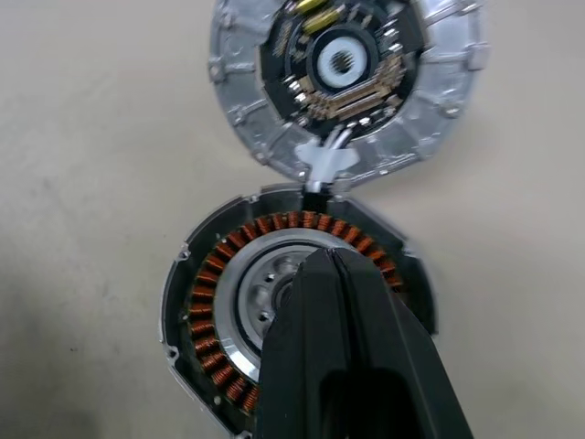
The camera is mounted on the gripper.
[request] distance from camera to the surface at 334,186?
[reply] 5.6 in
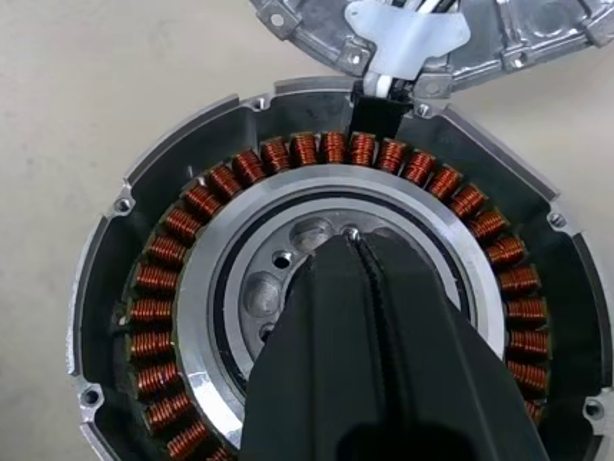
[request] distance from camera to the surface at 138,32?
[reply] 6.1 in
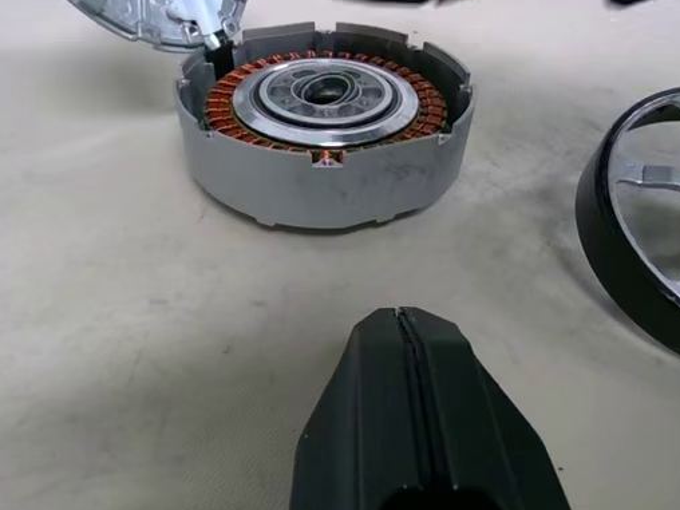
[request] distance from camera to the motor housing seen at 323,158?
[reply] 5.7 in
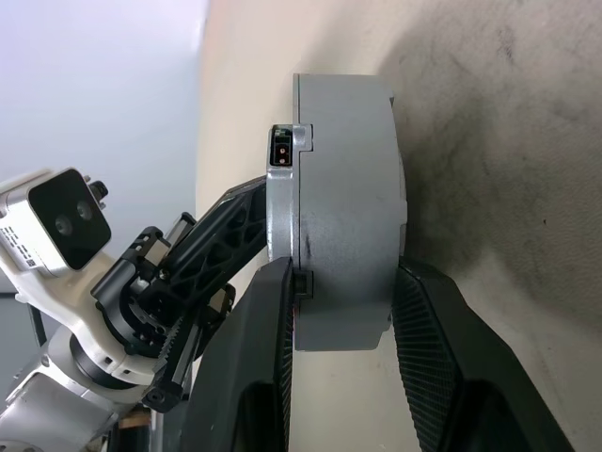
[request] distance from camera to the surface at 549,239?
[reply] 3.2 in
